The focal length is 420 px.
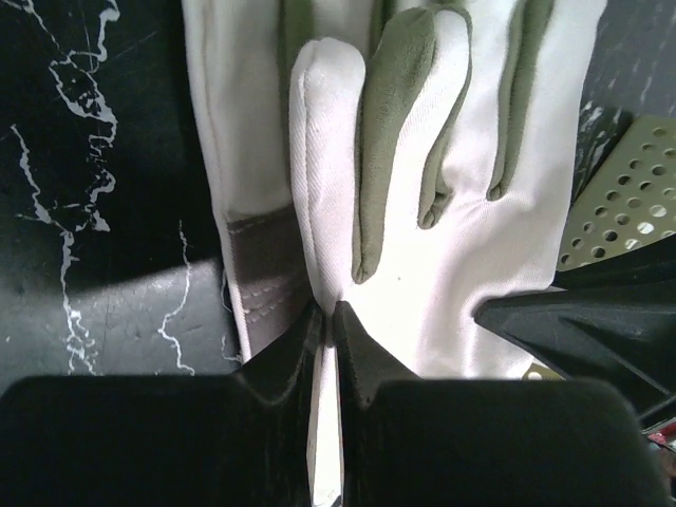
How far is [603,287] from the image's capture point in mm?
173

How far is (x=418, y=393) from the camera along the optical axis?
3.3 centimetres

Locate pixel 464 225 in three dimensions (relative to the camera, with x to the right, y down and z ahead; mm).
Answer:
(56, -13, 173)

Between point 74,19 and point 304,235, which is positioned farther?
point 304,235

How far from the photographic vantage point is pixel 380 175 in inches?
4.95

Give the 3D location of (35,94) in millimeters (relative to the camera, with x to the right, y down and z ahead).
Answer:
(-68, -37, 94)

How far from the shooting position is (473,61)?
0.14 meters

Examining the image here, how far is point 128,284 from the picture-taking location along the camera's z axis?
0.13 m

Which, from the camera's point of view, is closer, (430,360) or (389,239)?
(389,239)

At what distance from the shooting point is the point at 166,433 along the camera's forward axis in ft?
0.10

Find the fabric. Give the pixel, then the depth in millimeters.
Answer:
(423, 202), 151 millimeters

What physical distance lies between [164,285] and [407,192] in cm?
8.8

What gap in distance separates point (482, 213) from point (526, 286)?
0.134 ft

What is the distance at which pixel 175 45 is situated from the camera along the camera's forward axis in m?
0.11

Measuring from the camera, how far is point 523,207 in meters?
0.17

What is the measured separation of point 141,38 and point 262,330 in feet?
0.36

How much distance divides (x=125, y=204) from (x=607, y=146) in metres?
0.35

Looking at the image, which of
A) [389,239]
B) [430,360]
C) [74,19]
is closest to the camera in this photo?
[74,19]
